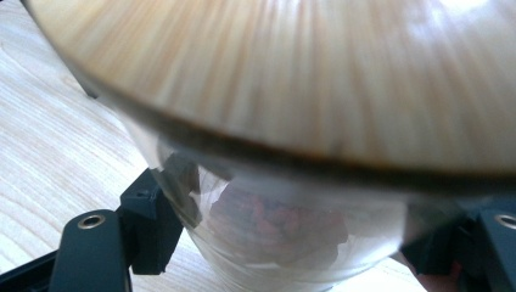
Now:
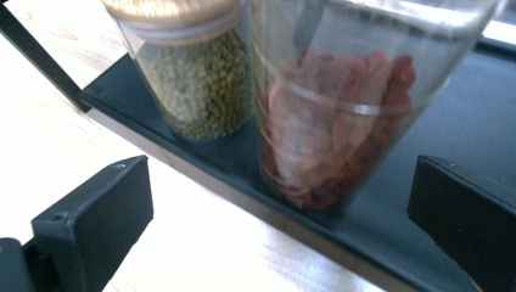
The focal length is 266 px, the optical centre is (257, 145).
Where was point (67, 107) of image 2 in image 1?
[77, 93]
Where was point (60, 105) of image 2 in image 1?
[70, 91]
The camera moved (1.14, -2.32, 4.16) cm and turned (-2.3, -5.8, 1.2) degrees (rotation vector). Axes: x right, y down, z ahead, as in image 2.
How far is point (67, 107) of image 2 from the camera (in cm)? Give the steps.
Match in image 1: (77, 93)
Lens distortion: small
With the camera's turn undone = (77, 93) rotated by (2.3, 5.8, -1.2) degrees = (112, 89)
Shift in x = 112 - 67 = 45 px
Pixels from centre = 112 - 257 = -145 px
Depth = (focal length * move right - pixels from centre * move ahead) / shift = (266 * 1.14 - (-145) * 4.16) / 45 = (303.24 - (-603.2)) / 45 = 906.44 / 45 = 20.1 cm
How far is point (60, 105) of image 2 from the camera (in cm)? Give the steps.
Match in image 1: (70, 91)
Lens distortion: small
With the camera's turn undone = (70, 91) rotated by (2.3, 5.8, -1.2) degrees = (105, 87)
Shift in x = 105 - 60 = 45 px
Pixels from centre = 105 - 257 = -152 px
Depth = (focal length * move right - pixels from centre * move ahead) / shift = (266 * 1.14 - (-152) * 4.16) / 45 = (303.24 - (-632.32)) / 45 = 935.56 / 45 = 20.8 cm
